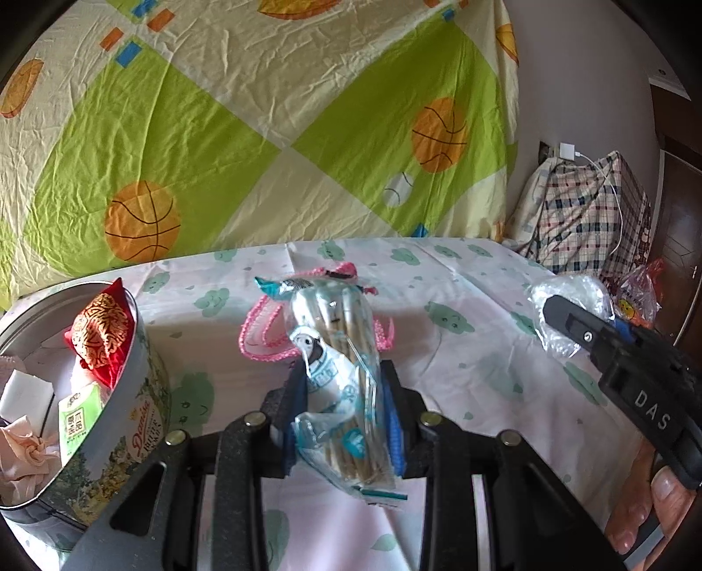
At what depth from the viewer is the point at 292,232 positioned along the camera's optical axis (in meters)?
0.45

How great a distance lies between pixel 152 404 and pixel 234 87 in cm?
39.3

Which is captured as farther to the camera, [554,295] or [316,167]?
[316,167]

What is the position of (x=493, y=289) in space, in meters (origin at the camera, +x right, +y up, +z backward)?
(0.220, 0.016, -0.349)

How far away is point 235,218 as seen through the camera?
40.0cm

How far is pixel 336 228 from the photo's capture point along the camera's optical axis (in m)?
0.47

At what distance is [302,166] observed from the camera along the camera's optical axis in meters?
0.39

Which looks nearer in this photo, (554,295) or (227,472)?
(227,472)

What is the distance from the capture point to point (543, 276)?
15.97 inches

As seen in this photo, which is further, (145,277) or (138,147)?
(145,277)

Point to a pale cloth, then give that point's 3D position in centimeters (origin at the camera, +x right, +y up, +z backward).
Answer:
[461, 351], at (11.4, -4.9, -23.8)

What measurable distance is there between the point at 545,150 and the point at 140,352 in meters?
0.94

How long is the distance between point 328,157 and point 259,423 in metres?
0.42

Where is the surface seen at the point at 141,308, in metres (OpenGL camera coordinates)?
(-0.261, -0.010, -0.274)

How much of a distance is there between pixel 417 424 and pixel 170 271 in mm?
421

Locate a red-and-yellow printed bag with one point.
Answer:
(635, 302)

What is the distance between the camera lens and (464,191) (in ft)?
1.62

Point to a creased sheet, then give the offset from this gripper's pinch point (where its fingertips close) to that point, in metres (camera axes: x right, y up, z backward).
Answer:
[246, 131], offset (-0.140, 0.279, -0.184)

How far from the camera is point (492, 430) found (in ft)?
0.53

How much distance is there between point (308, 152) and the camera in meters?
0.38
